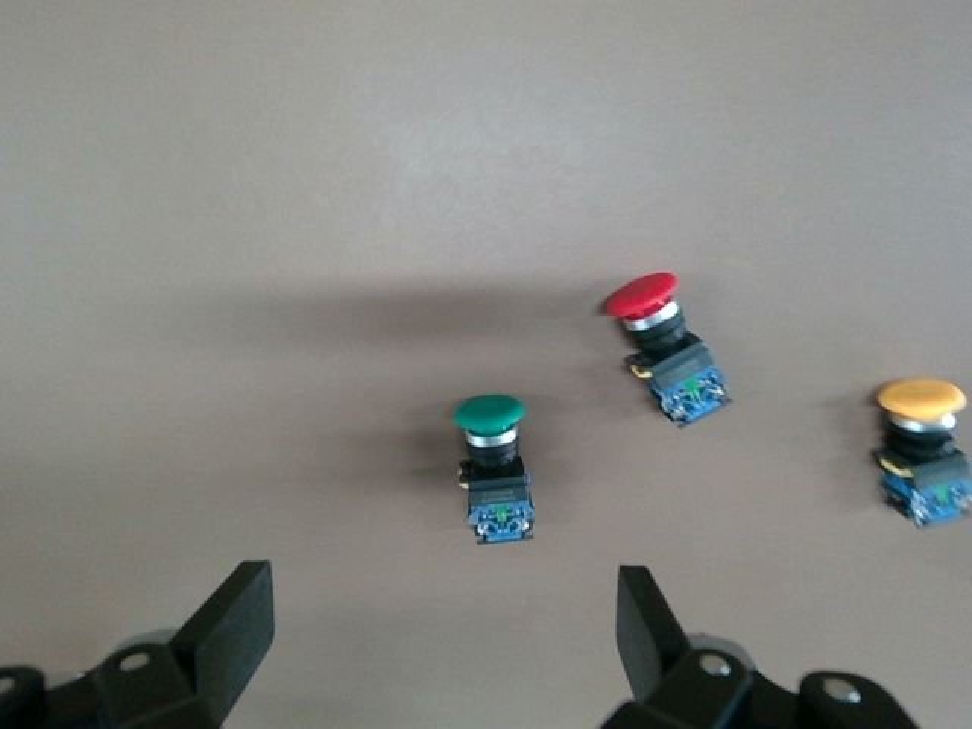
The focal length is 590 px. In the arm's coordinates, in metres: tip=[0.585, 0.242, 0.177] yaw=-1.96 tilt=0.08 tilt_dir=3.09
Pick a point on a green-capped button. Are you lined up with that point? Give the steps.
Green-capped button: at (488, 416)
Going straight down, the gripper lands at: (459, 420)
Offset right in the image: about 0.015 m
Offset up in the image: about 0.002 m
Image right, in the arm's axes = (cos(yaw), sin(yaw)) = (cos(-1.96), sin(-1.96)) = (-0.379, -0.925)
Image up, in the arm's axes = (-sin(yaw), cos(yaw)) = (0.925, -0.379)
Move = offset right * image right + offset up * image up = 0.015 * (-0.379, -0.925) + 0.002 * (0.925, -0.379) = (-0.004, -0.015) m
Goal = tip + move = (0.585, 0.242) + (-0.004, -0.015) = (0.581, 0.227) m
Length of the move = sqrt((-0.004)^2 + (-0.015)^2) = 0.016 m
Lined up (within 0.02 m)? 0.016 < 0.02, so yes
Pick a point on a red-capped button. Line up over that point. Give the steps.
Red-capped button: at (643, 296)
Going straight down, the gripper lands at: (459, 420)
Offset right in the image: about 0.096 m
Offset up in the image: about 0.066 m
Image right, in the arm's axes = (cos(yaw), sin(yaw)) = (cos(-1.96), sin(-1.96)) = (-0.379, -0.925)
Image up, in the arm's axes = (-sin(yaw), cos(yaw)) = (0.925, -0.379)
Move = offset right * image right + offset up * image up = 0.096 * (-0.379, -0.925) + 0.066 * (0.925, -0.379) = (0.025, -0.114) m
Goal = tip + move = (0.585, 0.242) + (0.025, -0.114) = (0.610, 0.128) m
Length of the move = sqrt(0.025^2 + (-0.114)^2) = 0.117 m
Lined up already (within 0.02 m)? 0.117 >= 0.02, so no
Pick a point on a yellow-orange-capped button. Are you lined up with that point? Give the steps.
Yellow-orange-capped button: at (916, 398)
Going straight down, the gripper lands at: (459, 420)
Offset right in the image: about 0.258 m
Offset up in the image: about 0.007 m
Image right, in the arm's axes = (cos(yaw), sin(yaw)) = (cos(-1.96), sin(-1.96)) = (-0.379, -0.925)
Image up, in the arm's axes = (-sin(yaw), cos(yaw)) = (0.925, -0.379)
Move = offset right * image right + offset up * image up = 0.258 * (-0.379, -0.925) + 0.007 * (0.925, -0.379) = (-0.091, -0.241) m
Goal = tip + move = (0.585, 0.242) + (-0.091, -0.241) = (0.494, 0.001) m
Length of the move = sqrt((-0.091)^2 + (-0.241)^2) = 0.258 m
Lined up (within 0.02 m)? 0.258 >= 0.02, so no
